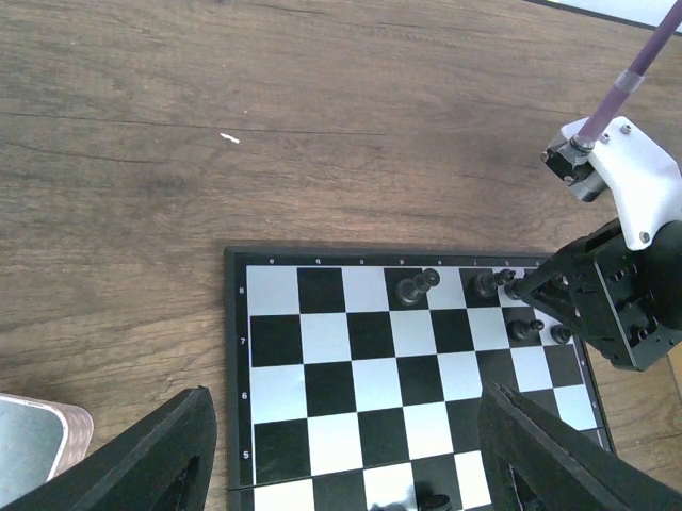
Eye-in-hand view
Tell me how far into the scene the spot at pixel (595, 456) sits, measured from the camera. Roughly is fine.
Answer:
6 cm
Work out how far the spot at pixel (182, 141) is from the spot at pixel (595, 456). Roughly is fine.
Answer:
31 cm
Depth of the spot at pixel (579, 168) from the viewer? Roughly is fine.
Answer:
23 cm
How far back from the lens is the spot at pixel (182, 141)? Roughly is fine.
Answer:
30 cm
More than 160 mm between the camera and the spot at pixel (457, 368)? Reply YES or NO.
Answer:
YES
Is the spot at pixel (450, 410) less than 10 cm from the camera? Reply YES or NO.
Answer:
NO
